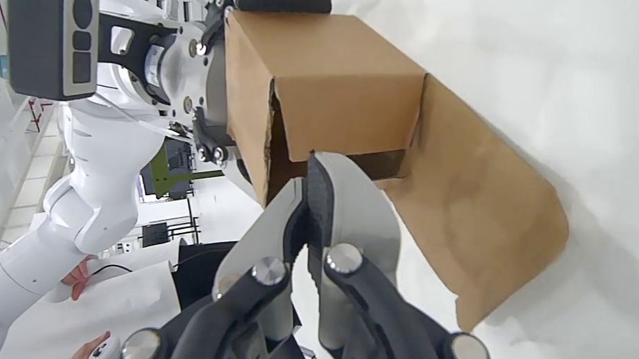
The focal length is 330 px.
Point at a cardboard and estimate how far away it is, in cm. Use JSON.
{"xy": [308, 83], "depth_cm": 13.9}
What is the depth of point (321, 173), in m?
0.109
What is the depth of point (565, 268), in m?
0.110
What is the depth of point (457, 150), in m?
0.145
